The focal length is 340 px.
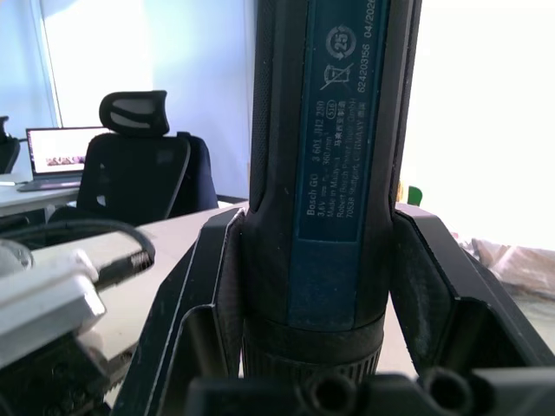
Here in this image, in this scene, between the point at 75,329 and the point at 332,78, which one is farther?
the point at 75,329

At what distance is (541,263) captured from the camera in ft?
1.491

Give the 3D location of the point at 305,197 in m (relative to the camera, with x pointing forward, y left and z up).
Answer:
(0.070, -0.006, 0.002)

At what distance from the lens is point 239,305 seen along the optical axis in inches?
3.05

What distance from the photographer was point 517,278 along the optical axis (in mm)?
440

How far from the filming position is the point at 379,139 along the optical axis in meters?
0.067

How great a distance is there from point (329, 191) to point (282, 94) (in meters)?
0.021

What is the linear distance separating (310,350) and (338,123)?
0.167 ft

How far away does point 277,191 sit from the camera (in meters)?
0.071

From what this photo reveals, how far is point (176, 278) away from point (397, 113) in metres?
0.054

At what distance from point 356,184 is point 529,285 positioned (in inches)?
19.08

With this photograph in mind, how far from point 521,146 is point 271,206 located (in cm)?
80.6

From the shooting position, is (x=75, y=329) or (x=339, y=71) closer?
(x=339, y=71)

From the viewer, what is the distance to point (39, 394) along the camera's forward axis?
13.1 cm

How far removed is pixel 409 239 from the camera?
7.2 cm

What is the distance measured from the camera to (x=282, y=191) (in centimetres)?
7.1

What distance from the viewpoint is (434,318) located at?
6.2 cm

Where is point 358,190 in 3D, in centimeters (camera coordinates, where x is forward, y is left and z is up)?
(6.9, -1.6, 0.4)

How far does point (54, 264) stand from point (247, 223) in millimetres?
71

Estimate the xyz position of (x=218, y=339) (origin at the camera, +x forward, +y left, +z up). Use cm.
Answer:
(6.1, 1.1, -2.4)
